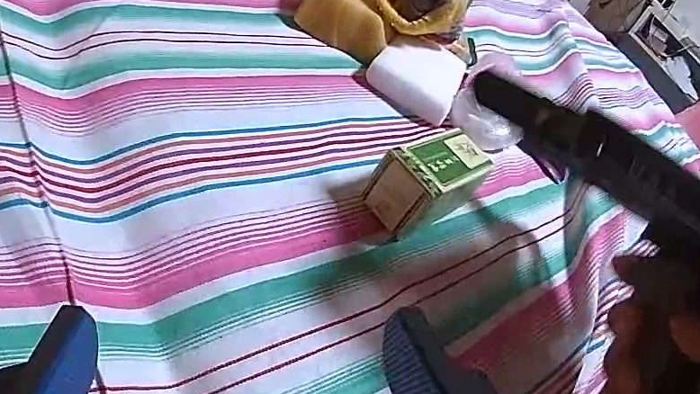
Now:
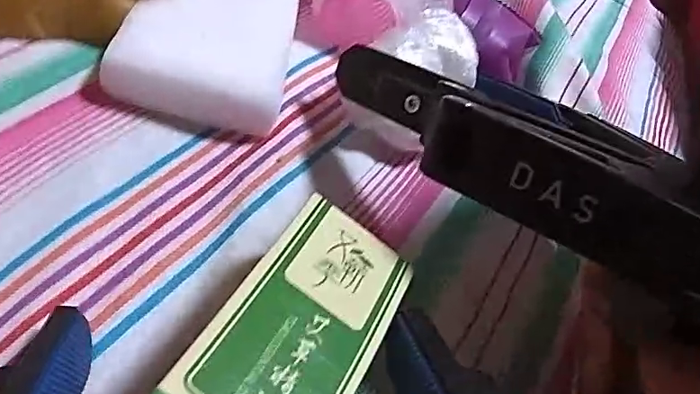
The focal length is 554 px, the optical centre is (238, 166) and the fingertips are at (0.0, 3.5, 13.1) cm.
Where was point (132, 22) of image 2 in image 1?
[385, 54]
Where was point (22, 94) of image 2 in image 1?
[326, 65]
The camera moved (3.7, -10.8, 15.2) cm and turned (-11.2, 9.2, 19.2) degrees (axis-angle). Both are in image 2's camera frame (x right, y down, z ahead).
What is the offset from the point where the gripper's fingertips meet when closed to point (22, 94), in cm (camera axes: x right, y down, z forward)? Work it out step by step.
Match in image 1: (326, 65)
Lens distortion: too large to triangulate
Estimated depth ≈ 16.7 cm
Right of the camera ≈ -6.9 cm
Down from the camera ≈ -2.3 cm
From the fingertips = (right, down, depth) − fingertips = (-6.9, -2.3, 16.7) − (0.0, 3.5, 13.1) = (-6.9, -5.8, 3.6) cm
Would closing now pinch that exact spot? no
